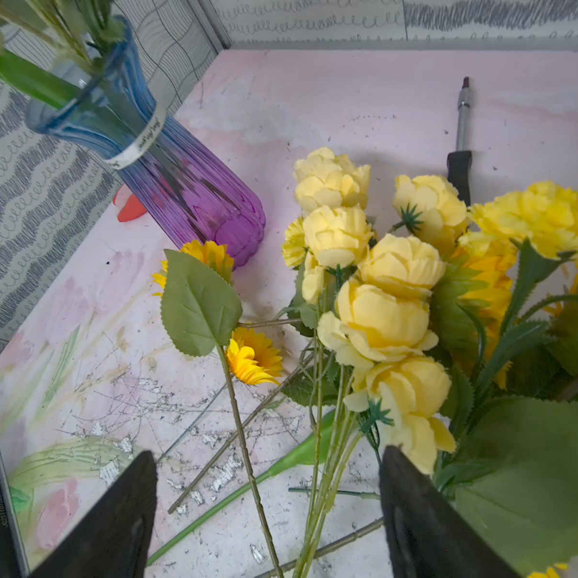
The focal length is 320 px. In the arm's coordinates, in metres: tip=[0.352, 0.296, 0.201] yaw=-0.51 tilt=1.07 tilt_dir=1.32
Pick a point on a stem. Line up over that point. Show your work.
Stem: at (221, 352)
Going straight down, the gripper lands at: (370, 485)
Offset right in the image ≈ -0.106 m
Offset up in the image ≈ 0.094 m
Image right, in the arm's axes = (cos(yaw), sin(yaw)) = (cos(-0.51), sin(-0.51)) = (0.873, -0.488)
Image up, in the arm's axes = (-sin(yaw), cos(yaw)) = (0.488, 0.873)
Move = offset right · image right + offset up · image up = -0.106 · (0.873, -0.488) + 0.094 · (0.488, 0.873) = (-0.047, 0.134) m
Target = tip + move = (0.352, 0.296) + (-0.047, 0.134) = (0.305, 0.430) m
Distance to move = √((-0.047)² + 0.134²) = 0.142 m
Lined up to begin with (within 0.02 m)? 0.142 ≥ 0.02, so no
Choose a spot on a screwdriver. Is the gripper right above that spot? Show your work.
Screwdriver: at (462, 157)
Going straight down, the gripper lands at: (370, 485)
Offset right in the image ≈ 0.123 m
Offset up in the image ≈ 0.233 m
Image right, in the arm's axes = (cos(yaw), sin(yaw)) = (cos(-0.51), sin(-0.51)) = (0.873, -0.488)
Image up, in the arm's axes = (-sin(yaw), cos(yaw)) = (0.488, 0.873)
Move = offset right · image right + offset up · image up = 0.123 · (0.873, -0.488) + 0.233 · (0.488, 0.873) = (0.221, 0.143) m
Target = tip + move = (0.352, 0.296) + (0.221, 0.143) = (0.573, 0.439) m
Distance to move = √(0.221² + 0.143²) = 0.263 m
Lined up (within 0.02 m)? 0.263 ≥ 0.02, so no
